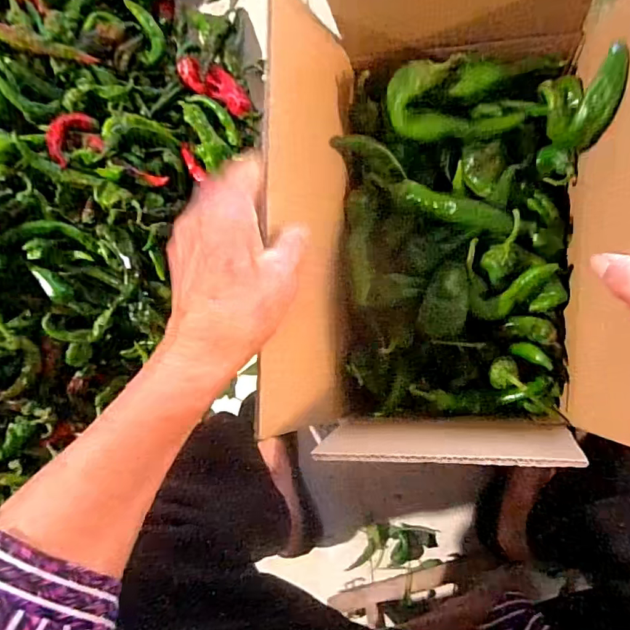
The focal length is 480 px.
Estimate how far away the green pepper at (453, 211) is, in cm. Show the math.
Edges: (394, 187), (512, 231)
Actual size ≈ 9.3 cm
Size in pixels = √((512 − 394)² + (231 − 187)²) = 126 px
Depth = focal length × actual size ÷ size in pixels = 480 × 9.3 ÷ 126 = 35.4 cm
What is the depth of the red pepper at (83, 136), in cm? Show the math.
Edges: (46, 148), (99, 125)
Actual size ≈ 7.1 cm
Size in pixels = √((99 − 46)² + (148 − 125)²) = 58 px
Depth = focal length × actual size ÷ size in pixels = 480 × 7.1 ÷ 58 = 58.8 cm
